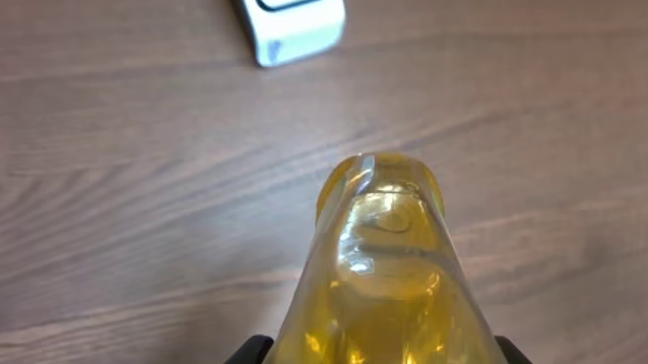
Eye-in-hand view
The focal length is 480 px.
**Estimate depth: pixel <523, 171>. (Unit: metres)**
Looks like 0.527 m.

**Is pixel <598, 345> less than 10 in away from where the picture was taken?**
No

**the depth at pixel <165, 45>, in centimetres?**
It's roughly 47.9 cm from the lens.

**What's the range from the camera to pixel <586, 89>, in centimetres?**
I'd say 56.6 cm.

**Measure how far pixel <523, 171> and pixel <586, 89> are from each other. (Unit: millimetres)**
The distance is about 146 mm.

